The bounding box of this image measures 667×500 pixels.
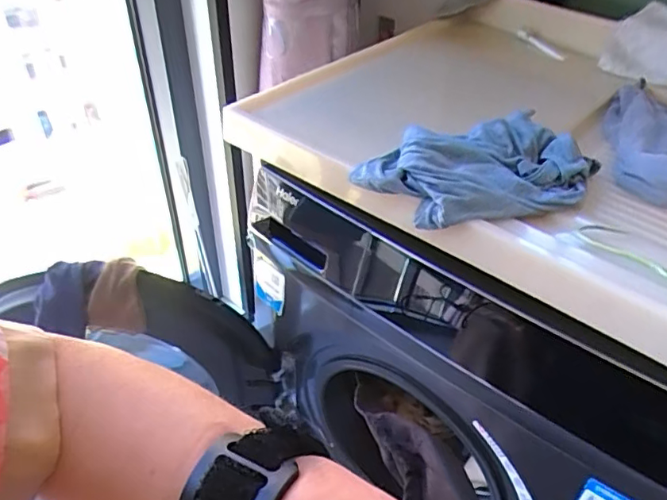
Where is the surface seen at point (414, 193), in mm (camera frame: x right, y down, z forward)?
(78, -54, 529)

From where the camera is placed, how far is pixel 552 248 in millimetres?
510

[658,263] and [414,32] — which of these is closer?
[658,263]

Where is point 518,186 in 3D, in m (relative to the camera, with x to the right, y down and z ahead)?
(0.183, -0.063, 0.547)

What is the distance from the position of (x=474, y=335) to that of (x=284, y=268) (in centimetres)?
31.4

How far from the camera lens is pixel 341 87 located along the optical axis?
27.47 inches

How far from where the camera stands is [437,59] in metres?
0.805

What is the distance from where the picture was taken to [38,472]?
0.222 m

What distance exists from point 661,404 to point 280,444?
15.90 inches

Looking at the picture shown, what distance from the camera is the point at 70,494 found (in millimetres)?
225

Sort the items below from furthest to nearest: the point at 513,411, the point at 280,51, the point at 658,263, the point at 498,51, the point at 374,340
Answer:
the point at 498,51
the point at 280,51
the point at 374,340
the point at 513,411
the point at 658,263

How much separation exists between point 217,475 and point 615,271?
41.5 cm

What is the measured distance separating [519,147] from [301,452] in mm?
472

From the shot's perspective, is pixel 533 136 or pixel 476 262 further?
pixel 533 136

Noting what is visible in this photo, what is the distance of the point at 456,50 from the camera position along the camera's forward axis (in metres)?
0.827

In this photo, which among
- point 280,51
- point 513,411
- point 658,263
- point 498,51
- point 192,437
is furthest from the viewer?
point 498,51

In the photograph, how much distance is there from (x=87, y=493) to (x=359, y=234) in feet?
1.861

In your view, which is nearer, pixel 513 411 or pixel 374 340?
pixel 513 411

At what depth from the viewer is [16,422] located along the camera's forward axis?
0.215 m

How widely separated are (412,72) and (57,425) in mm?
675

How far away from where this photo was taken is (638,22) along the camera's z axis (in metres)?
0.810

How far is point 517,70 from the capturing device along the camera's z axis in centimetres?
86.9

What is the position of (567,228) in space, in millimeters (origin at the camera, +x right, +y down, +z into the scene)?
(223, -20, 528)
